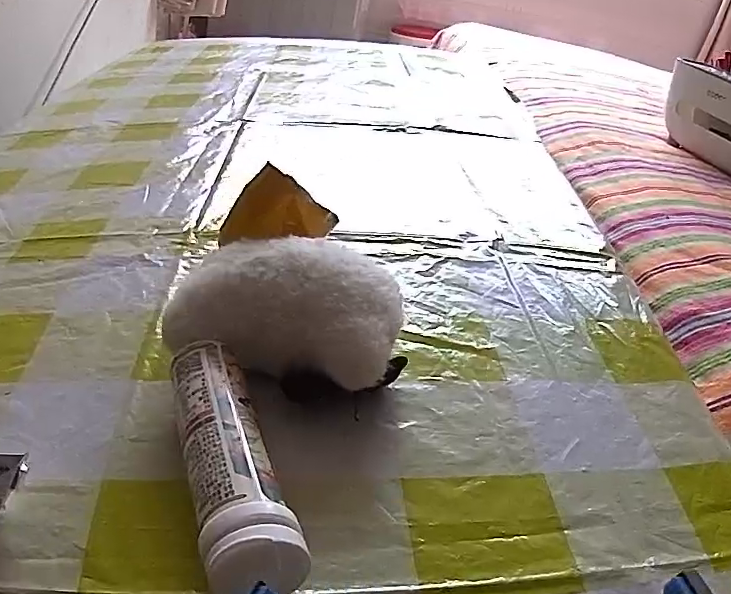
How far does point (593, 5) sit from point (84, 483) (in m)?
2.862

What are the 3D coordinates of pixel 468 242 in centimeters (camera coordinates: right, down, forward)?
(6.4, -3.5, 38.6)

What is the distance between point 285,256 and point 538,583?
0.515 ft

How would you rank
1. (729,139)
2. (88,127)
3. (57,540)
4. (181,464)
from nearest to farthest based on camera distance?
(57,540) → (181,464) → (88,127) → (729,139)

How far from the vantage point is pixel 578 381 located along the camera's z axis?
0.900 ft

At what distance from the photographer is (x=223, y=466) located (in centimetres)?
17.9

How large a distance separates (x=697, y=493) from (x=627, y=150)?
503mm

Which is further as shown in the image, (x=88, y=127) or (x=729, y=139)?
(x=729, y=139)

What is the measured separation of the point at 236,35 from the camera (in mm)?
1948

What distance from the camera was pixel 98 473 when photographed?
208mm

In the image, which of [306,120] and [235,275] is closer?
[235,275]

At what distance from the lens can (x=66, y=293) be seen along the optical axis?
0.308m

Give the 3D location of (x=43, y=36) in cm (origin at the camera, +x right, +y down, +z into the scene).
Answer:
(-58.3, -48.6, 92.2)

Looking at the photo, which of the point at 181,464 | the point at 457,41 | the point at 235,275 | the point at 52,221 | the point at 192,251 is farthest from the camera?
the point at 457,41

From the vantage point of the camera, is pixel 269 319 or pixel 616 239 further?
pixel 616 239

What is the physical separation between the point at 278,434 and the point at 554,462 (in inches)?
4.31

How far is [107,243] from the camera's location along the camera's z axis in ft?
1.171

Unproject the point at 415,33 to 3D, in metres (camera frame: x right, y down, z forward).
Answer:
(0.164, -1.098, 2.381)

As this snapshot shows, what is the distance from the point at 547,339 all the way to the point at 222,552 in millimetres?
205

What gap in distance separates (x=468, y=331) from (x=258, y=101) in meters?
0.438

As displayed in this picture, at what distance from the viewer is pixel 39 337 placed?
27.6 centimetres

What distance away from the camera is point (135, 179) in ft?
1.455

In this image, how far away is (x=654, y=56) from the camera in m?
2.541
